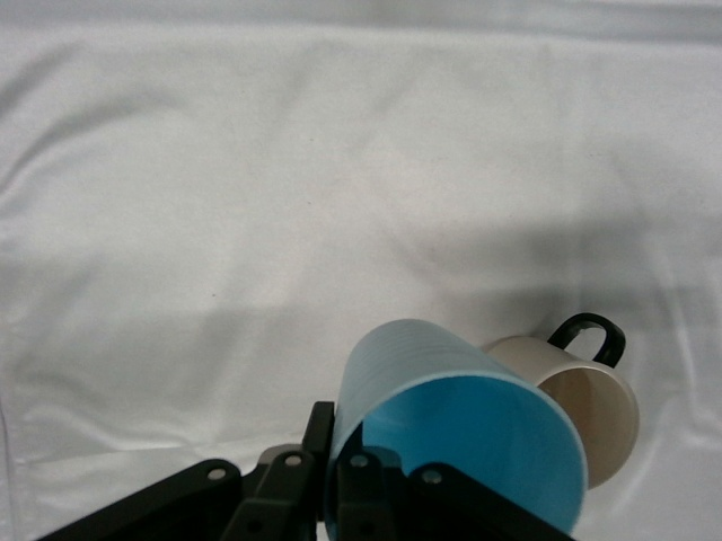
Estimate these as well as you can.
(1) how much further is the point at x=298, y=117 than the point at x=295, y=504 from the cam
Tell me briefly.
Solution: Estimated 23.5 centimetres.
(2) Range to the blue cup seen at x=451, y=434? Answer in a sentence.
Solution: Its depth is about 19.3 centimetres.
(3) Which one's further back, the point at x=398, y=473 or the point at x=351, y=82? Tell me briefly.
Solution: Probably the point at x=351, y=82.
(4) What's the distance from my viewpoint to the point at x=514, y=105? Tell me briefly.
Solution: 34.7 centimetres.
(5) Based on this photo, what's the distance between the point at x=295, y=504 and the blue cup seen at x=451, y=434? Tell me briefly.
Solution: About 11.5 centimetres, straight-line.
